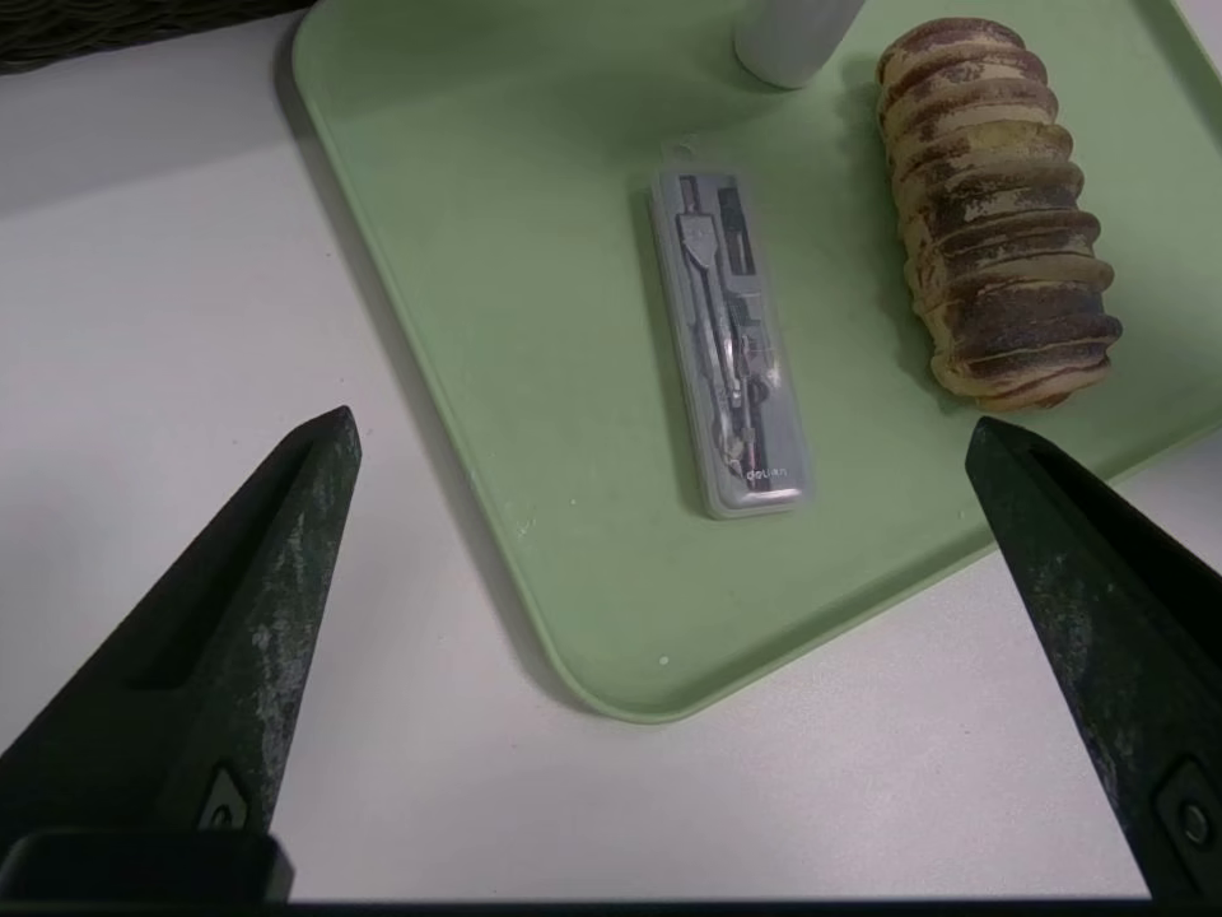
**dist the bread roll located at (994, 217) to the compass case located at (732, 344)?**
0.101m

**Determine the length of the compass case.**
0.121m

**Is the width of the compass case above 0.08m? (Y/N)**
N

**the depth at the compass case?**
0.273m

